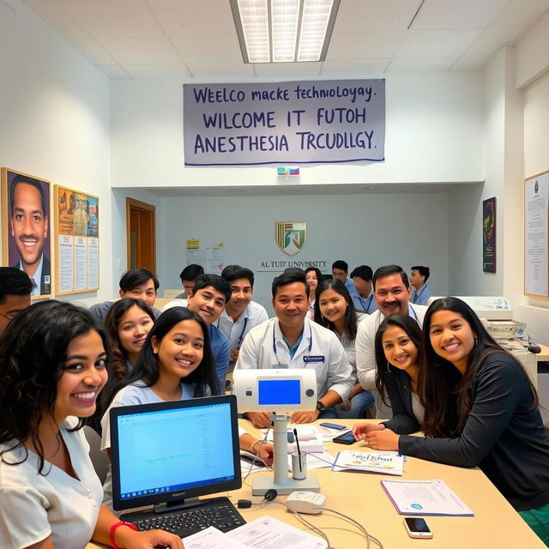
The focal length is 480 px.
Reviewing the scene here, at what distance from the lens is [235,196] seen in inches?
251

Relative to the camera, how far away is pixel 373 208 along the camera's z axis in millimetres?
6352

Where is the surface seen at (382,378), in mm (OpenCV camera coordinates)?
(503, 487, 2264)

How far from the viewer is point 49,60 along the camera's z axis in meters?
3.69

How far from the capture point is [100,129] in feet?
15.2

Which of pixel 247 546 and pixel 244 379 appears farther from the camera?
pixel 244 379

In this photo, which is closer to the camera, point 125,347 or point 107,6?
point 125,347

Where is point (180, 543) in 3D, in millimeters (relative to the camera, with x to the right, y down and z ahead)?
(-239, 683, 1230)

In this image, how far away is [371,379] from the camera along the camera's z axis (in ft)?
9.43

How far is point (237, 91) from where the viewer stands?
4.77 metres

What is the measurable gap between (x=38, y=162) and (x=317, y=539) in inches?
128

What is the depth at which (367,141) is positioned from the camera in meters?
4.72

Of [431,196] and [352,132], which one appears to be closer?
[352,132]

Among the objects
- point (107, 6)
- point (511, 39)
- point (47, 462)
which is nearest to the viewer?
point (47, 462)

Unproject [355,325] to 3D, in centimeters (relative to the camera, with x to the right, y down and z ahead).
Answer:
(56, 36, 337)

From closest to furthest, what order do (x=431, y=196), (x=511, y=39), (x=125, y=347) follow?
(x=125, y=347) → (x=511, y=39) → (x=431, y=196)

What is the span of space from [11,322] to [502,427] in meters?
1.62

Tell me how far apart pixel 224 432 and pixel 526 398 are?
1135mm

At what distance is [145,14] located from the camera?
3.52 meters

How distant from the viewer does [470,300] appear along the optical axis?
3.51m

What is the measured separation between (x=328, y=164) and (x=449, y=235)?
2.31 meters

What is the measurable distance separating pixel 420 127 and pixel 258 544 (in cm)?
430

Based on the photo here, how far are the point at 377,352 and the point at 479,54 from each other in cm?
338
